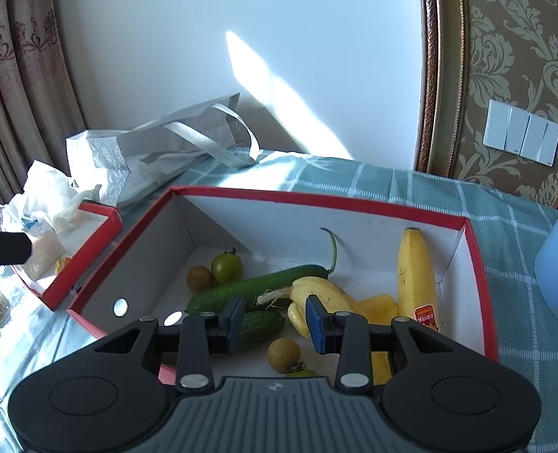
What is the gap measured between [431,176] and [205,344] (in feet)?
1.539

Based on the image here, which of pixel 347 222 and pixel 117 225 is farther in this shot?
pixel 117 225

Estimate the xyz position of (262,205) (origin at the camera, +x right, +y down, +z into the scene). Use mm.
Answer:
(-16, -21, 268)

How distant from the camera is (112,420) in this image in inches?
1.43

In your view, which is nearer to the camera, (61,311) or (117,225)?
(61,311)

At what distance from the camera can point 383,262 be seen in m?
0.260

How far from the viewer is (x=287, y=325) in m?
0.240

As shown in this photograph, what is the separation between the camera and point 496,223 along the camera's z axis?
30.3 cm

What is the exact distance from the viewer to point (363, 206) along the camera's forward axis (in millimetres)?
233

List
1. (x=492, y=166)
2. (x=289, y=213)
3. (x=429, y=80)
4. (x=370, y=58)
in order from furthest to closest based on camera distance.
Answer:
(x=370, y=58), (x=492, y=166), (x=429, y=80), (x=289, y=213)

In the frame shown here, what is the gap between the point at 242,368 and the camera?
0.700 ft

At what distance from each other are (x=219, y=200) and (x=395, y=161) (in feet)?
1.547

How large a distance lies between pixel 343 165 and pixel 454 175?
0.235 metres

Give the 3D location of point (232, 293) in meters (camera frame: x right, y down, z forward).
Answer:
(-0.042, 0.061, 0.240)

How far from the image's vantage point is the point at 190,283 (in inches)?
10.88

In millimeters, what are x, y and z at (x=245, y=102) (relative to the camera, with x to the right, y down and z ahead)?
(-86, -319, 648)

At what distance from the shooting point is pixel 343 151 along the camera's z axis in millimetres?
633

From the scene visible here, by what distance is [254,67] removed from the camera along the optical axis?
57.3cm

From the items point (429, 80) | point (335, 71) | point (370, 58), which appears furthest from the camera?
point (335, 71)

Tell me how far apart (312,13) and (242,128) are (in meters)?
0.314

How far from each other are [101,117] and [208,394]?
120.2 cm

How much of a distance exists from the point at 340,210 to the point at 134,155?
14.47 inches

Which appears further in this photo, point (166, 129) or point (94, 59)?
point (94, 59)
